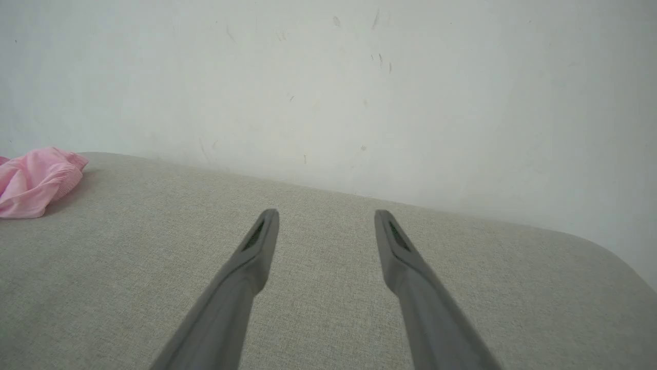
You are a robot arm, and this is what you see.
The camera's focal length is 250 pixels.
* **depth at pixel (374,348) (mm):** 210
* **farther-by pixel (331,119) vs pixel (170,246) (mm):** 213
* **depth of pixel (363,200) (mm):** 420
* **additional distance pixel (337,93) beyond pixel (355,304) (mm):** 229
* **pixel (377,189) distance to camera (mm):** 559
